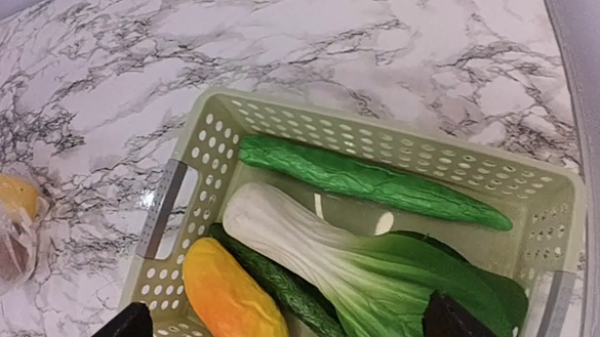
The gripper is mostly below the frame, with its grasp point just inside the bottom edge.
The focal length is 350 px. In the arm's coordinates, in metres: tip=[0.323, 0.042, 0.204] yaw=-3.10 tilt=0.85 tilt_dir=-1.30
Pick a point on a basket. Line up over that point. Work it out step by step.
Basket: at (540, 194)
Where the gripper would land: (338, 294)
Offset right in the image ≈ 0.157 m
Offset up in the image ≈ 0.056 m
Image right, in the arm's axes = (cos(yaw), sin(yaw)) = (cos(-3.10), sin(-3.10)) = (-0.999, -0.042)
Image up, in the arm's axes = (-sin(yaw), cos(yaw)) = (0.042, -0.999)
Move = offset right × image right + offset up × image up = 0.157 × (-0.999, -0.042) + 0.056 × (0.042, -0.999) = (-0.154, -0.063) m
Target = tip + move = (0.323, 0.042) + (-0.154, -0.063) = (0.169, -0.021) m
Length of the move = √((-0.154)² + (-0.063)²) = 0.166 m
Already lined up (within 0.02 m)? 0.166 ≥ 0.02, so no
